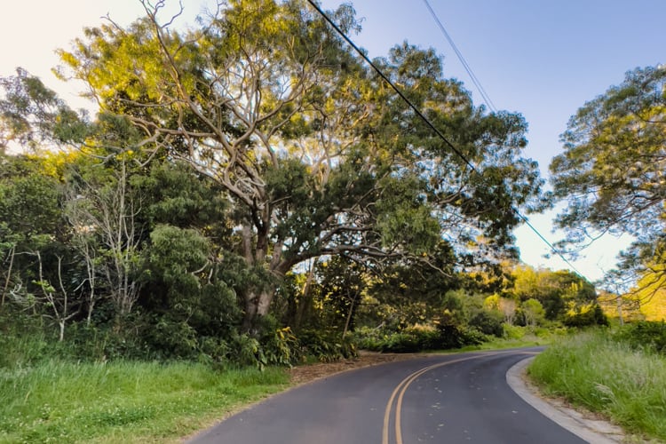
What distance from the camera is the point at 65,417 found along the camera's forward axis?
6.01 m

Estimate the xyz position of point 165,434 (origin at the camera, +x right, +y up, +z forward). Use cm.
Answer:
(-268, -341, 600)

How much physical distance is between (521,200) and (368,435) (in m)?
10.9

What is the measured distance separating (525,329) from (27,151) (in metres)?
50.6

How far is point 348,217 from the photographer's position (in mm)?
16406

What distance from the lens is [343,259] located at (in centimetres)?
2061

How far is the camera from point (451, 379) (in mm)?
13172

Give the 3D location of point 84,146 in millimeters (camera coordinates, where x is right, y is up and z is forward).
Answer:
(-7983, 2414, 12039)

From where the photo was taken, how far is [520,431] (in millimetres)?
6711

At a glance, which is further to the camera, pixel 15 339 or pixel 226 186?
pixel 226 186

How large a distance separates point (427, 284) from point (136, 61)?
15459 millimetres

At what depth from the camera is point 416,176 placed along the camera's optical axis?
42.8ft

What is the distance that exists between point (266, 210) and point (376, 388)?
7.33 meters

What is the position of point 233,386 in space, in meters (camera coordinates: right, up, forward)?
(-2.64, -4.39, 9.98)

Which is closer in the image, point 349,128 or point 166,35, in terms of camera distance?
point 166,35

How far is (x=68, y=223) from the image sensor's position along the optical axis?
1127 cm

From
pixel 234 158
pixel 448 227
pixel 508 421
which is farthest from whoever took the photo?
pixel 448 227

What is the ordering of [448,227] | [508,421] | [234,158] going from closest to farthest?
[508,421]
[234,158]
[448,227]

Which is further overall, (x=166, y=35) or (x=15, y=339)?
(x=166, y=35)

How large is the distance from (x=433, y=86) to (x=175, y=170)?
10204mm

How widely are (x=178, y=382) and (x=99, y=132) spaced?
324 inches

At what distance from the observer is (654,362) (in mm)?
8375

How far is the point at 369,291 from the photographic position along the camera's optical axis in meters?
22.1
